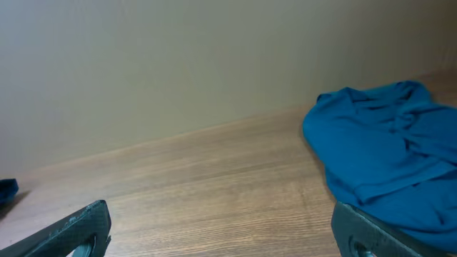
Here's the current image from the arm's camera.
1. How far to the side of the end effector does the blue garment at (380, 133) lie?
25 cm right
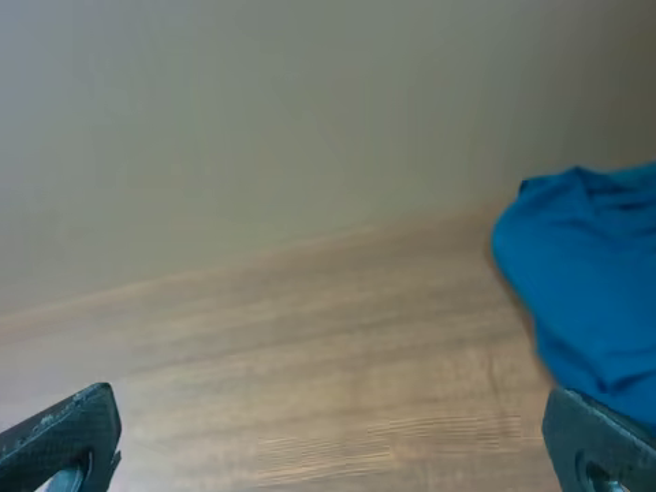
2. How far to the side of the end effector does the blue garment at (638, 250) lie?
26 cm right
